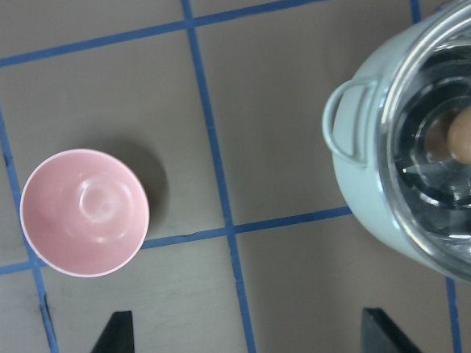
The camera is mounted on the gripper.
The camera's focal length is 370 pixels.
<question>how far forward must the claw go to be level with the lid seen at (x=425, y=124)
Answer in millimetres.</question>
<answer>~225 mm</answer>
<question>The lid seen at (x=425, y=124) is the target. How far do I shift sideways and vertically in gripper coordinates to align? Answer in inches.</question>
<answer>right by 7.8 in, up by 3.7 in</answer>
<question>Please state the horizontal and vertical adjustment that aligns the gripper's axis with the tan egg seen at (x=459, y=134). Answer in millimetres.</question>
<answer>right by 211 mm, up by 84 mm</answer>
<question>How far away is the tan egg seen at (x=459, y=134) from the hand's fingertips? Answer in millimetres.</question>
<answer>~295 mm</answer>
